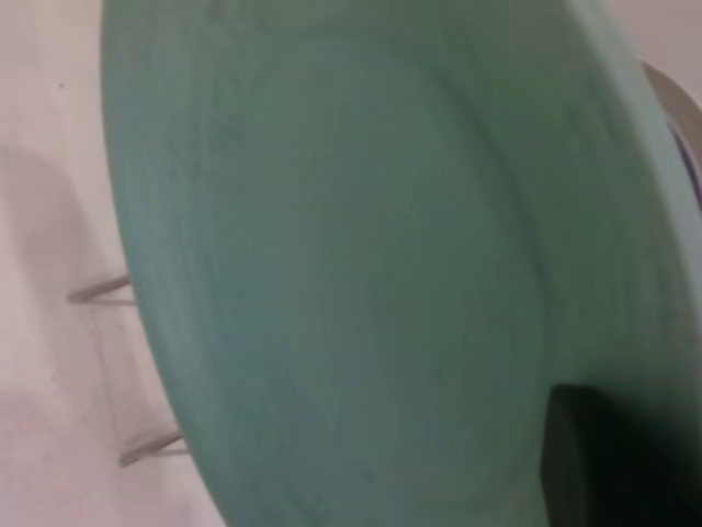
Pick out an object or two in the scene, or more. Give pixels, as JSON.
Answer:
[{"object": "plate", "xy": [328, 276]}]

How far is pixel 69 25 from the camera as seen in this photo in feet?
1.141

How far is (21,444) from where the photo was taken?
309 mm

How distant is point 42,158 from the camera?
33.1 cm

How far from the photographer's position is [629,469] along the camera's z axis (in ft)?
0.311

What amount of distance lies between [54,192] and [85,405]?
0.348 ft

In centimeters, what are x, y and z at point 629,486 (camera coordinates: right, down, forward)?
(3.8, 2.9, 9.0)

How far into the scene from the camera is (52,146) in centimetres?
33.5

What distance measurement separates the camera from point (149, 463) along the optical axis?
13.55 inches

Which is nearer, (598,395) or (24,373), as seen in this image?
(598,395)

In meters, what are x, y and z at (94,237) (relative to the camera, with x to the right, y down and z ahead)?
(-0.127, -0.016, 0.342)

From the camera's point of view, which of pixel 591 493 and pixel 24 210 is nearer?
pixel 591 493

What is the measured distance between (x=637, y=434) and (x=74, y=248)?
11.60 inches

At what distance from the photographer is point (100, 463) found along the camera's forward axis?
0.329 m

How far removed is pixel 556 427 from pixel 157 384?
27.3 cm

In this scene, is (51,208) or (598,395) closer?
(598,395)

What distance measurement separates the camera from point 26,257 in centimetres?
32.1
